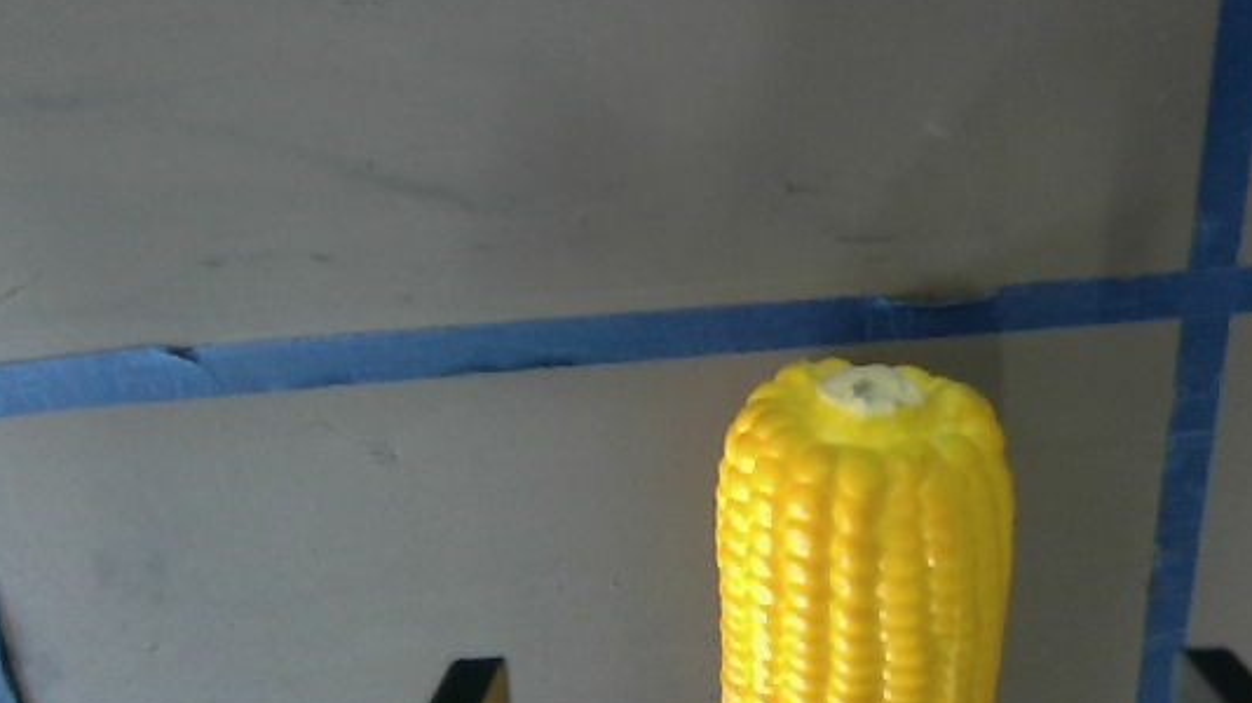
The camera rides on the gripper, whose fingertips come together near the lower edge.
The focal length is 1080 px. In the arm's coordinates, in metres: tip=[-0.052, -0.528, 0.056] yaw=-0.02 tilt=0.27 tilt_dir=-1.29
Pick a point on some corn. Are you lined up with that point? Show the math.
Corn: pixel (863, 615)
Going straight down, the gripper lands at: (818, 624)
Error right in the picture ≈ 0.007 m
Error up in the picture ≈ 0.002 m
Picture right, in the arm's axes = (cos(yaw), sin(yaw)) = (cos(-0.02), sin(-0.02)) = (1.000, -0.020)
Picture up, in the arm's axes = (-sin(yaw), cos(yaw)) = (0.020, 1.000)
Move = error right × picture right + error up × picture up = 0.007 × (1.000, -0.020) + 0.002 × (0.020, 1.000) = (0.007, 0.002) m
Target = tip + move = (-0.052, -0.528) + (0.007, 0.002) = (-0.045, -0.526) m
Length of the move = √(0.007² + 0.002²) = 0.007 m
Lined up (within 0.02 m)? 0.007 < 0.02, so yes
